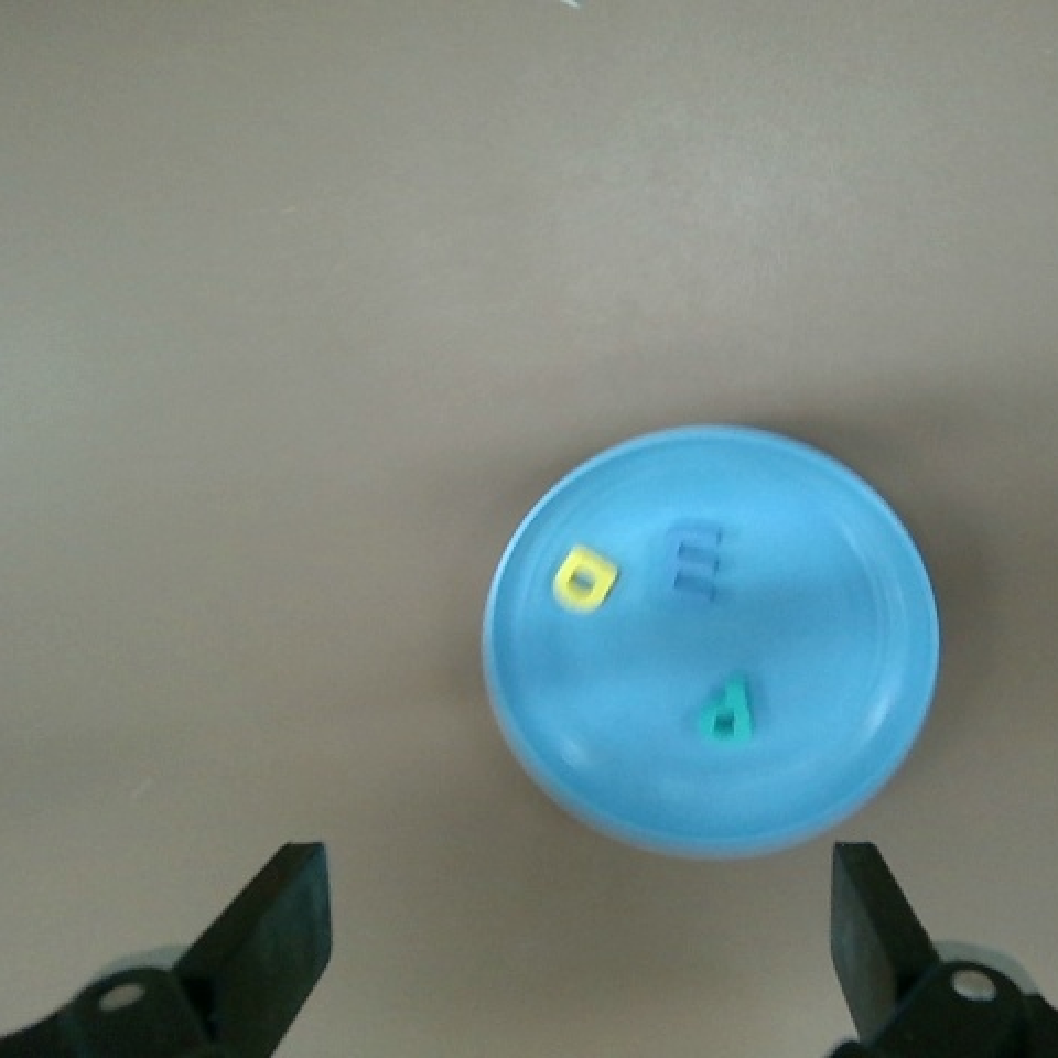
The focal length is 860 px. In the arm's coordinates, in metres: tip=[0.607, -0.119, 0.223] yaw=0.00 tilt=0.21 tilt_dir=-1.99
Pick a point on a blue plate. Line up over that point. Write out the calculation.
Blue plate: pixel (710, 622)
Going straight down, the gripper lands at: (657, 536)
Gap right in the image ≈ 0.024 m
Gap up in the image ≈ -0.040 m
Image right, in the arm's axes = (cos(yaw), sin(yaw)) = (cos(0.00), sin(0.00)) = (1.000, 0.000)
Image up, in the arm's axes = (-sin(yaw), cos(yaw)) = (0.000, 1.000)
Move = gap right * image right + gap up * image up = 0.024 * (1.000, 0.000) + (-0.040) * (0.000, 1.000) = (0.024, -0.040) m
Goal = tip + move = (0.607, -0.119) + (0.024, -0.040) = (0.631, -0.159) m
Length of the move = sqrt(0.024^2 + (-0.040)^2) = 0.047 m
Lined up already (within 0.02 m)? 0.047 >= 0.02, so no
